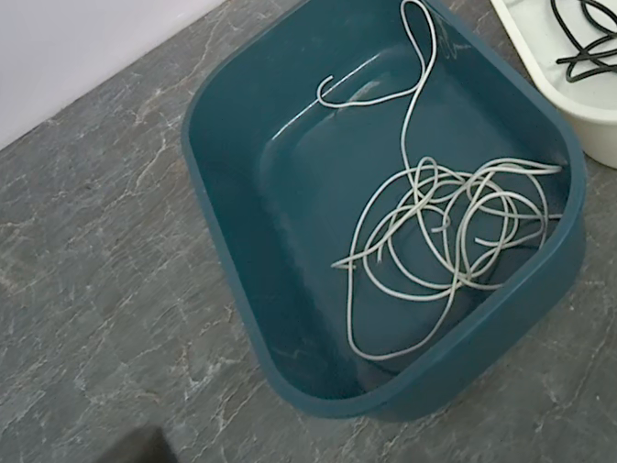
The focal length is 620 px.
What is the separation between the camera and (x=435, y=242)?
33.8 centimetres

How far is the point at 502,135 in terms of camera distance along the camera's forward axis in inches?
13.30

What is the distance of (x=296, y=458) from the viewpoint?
33.8 centimetres

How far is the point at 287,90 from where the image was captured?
0.428 meters

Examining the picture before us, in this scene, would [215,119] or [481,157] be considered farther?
[215,119]

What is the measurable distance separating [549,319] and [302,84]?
227 millimetres

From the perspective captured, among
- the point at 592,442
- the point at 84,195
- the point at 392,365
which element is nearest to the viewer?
the point at 592,442

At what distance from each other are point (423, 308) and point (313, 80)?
0.584 feet

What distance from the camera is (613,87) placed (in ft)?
1.032

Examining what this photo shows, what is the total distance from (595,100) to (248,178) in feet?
0.734

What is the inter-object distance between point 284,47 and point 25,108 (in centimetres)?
33.7

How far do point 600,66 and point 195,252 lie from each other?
28.1 cm

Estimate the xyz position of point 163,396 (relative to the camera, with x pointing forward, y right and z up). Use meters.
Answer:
(0.402, -0.075, -0.082)

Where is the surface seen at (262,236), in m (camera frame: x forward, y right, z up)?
(0.382, -0.023, 0.000)

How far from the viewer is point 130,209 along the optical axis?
49.9 centimetres

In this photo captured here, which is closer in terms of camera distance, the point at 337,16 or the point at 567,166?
the point at 567,166

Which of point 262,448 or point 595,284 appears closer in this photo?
point 595,284

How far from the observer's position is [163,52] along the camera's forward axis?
583 millimetres

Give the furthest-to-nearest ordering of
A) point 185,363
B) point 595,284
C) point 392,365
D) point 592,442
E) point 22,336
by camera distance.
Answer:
point 22,336
point 185,363
point 392,365
point 595,284
point 592,442

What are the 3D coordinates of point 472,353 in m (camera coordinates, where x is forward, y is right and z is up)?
(0.261, 0.069, -0.047)

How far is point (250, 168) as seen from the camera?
1.405 feet

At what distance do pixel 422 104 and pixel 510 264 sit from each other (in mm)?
124

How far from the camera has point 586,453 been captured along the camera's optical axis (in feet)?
0.854
